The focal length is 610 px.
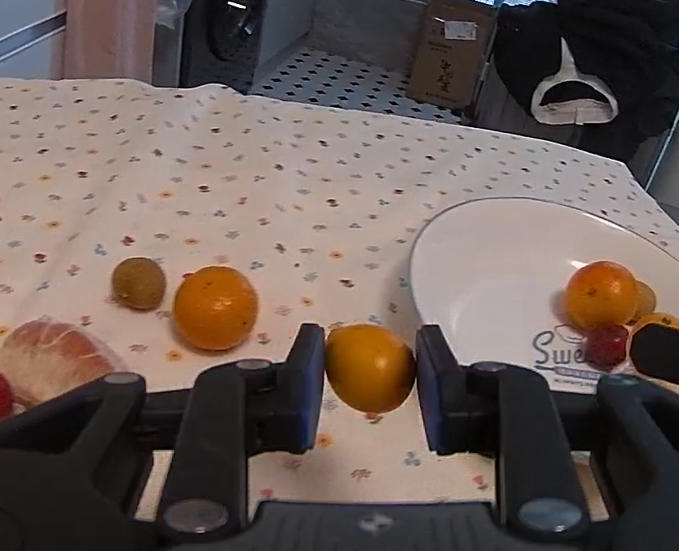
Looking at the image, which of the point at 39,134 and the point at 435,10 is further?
the point at 435,10

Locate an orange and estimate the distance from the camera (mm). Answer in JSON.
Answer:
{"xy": [216, 308], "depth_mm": 270}

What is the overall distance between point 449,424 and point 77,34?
121.9 centimetres

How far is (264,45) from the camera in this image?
7.326ft

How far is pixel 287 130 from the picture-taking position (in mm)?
477

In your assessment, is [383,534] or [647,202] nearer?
[383,534]

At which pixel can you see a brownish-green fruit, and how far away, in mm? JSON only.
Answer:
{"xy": [139, 284], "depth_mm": 284}

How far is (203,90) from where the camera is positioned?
0.50m

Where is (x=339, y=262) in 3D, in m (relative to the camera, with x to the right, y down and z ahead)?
(0.000, -0.008, 0.355)

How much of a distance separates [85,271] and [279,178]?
0.15 meters

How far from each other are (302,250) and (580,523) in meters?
0.31

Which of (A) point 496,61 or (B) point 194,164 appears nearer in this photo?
(B) point 194,164

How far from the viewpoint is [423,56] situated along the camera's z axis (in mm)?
2395

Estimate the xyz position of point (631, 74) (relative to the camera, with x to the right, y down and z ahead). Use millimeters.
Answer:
(586, -391, 1061)

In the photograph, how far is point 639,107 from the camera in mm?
1078

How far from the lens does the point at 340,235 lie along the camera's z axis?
14.87 inches

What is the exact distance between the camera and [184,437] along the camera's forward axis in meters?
0.08

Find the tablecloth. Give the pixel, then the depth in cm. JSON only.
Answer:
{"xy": [56, 182], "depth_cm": 36.1}

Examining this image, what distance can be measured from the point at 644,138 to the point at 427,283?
3.418 ft

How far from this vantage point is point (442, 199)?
437 millimetres

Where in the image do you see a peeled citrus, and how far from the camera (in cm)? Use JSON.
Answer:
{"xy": [56, 369], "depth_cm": 23.5}
